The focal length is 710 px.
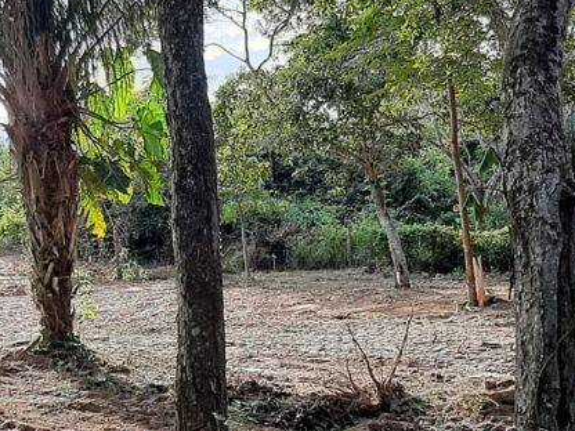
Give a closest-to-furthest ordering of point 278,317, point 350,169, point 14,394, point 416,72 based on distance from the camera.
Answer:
point 14,394, point 416,72, point 278,317, point 350,169

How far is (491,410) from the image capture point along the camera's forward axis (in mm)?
6244

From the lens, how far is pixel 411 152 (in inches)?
599

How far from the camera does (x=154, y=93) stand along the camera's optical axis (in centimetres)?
920

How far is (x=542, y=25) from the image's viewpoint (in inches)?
152

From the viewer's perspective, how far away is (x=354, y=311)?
12835 millimetres

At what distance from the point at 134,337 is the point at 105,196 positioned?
222 centimetres

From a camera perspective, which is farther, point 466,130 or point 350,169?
point 350,169

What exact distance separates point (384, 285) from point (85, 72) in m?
10.2

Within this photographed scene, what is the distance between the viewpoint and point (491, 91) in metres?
11.1

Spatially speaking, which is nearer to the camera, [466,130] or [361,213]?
[466,130]

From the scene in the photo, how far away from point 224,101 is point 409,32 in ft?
24.2

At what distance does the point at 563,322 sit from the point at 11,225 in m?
19.1

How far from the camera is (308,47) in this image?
1350 centimetres

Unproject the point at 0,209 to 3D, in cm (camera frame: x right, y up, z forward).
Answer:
(-984, 21, 2312)

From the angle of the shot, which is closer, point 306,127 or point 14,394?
point 14,394

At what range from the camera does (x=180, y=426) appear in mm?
4054

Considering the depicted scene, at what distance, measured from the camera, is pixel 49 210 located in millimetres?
8485

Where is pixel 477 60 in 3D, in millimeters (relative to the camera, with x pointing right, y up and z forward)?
(2551, 2133, 10234)

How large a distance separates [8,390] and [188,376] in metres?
3.89

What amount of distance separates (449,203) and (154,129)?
16.1 m

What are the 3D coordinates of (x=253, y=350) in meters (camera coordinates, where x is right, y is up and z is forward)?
(-0.49, -1.81, 9.46)

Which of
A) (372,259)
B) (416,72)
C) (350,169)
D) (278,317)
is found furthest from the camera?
(372,259)
